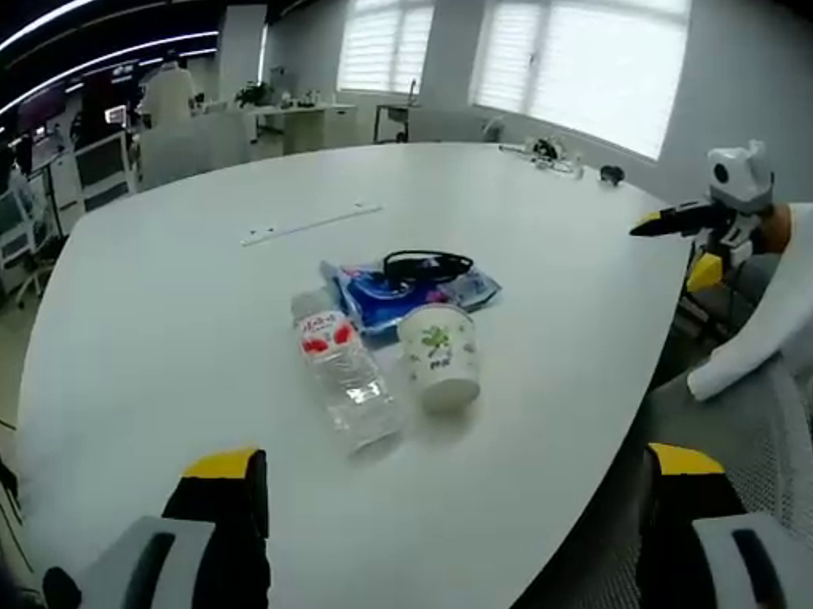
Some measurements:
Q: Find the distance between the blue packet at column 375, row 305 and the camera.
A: Maybe 362 mm.
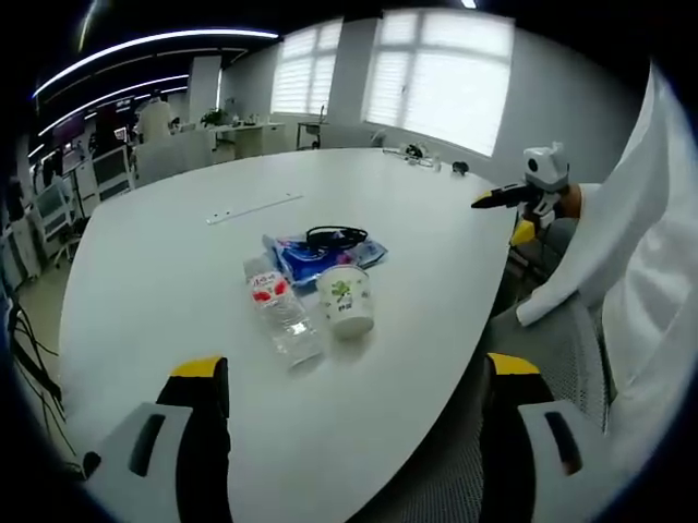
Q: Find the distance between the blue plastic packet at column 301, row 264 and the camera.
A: Maybe 366 mm.
